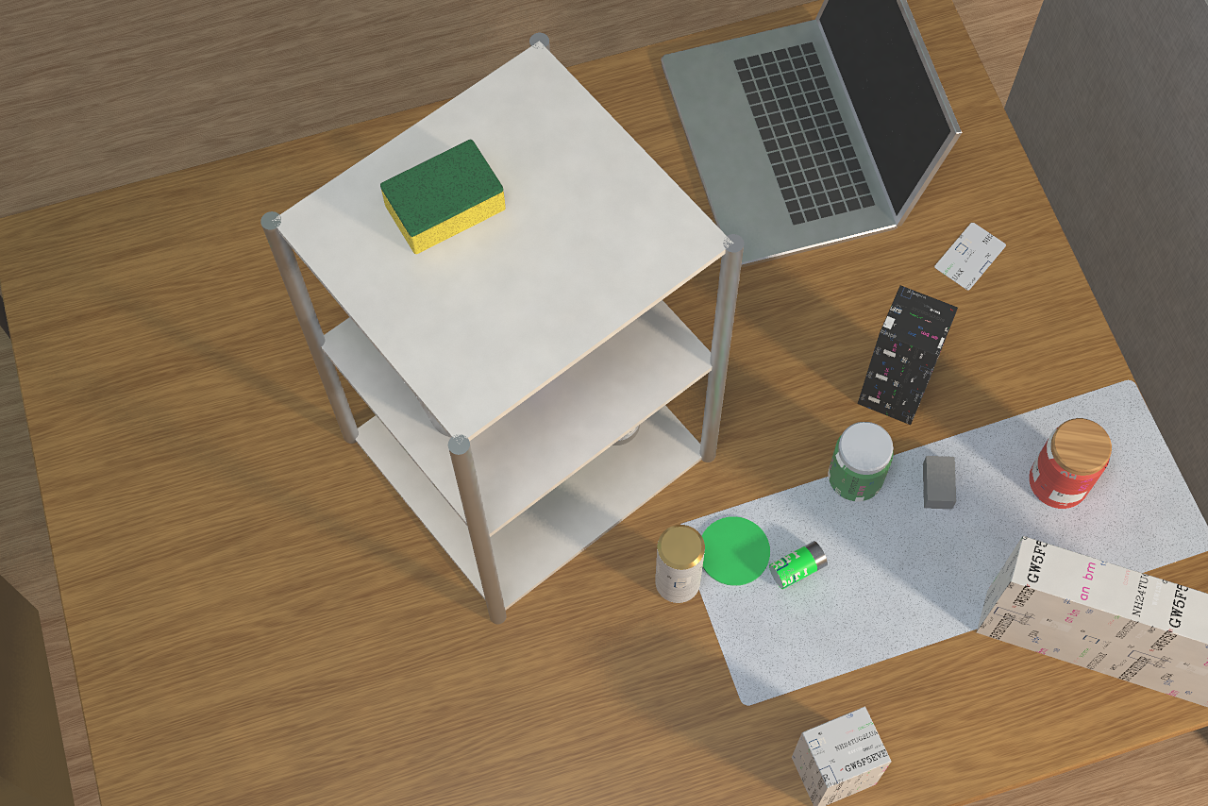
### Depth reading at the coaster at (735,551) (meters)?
2.05 metres

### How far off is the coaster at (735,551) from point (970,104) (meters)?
0.71 metres

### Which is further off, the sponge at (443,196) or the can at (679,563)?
the can

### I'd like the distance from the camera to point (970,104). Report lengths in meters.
2.30 metres

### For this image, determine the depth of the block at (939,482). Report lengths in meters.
2.06 metres

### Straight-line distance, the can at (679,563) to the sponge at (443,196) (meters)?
0.54 metres

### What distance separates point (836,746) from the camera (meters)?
1.83 metres

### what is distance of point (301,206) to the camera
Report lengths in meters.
1.64 metres

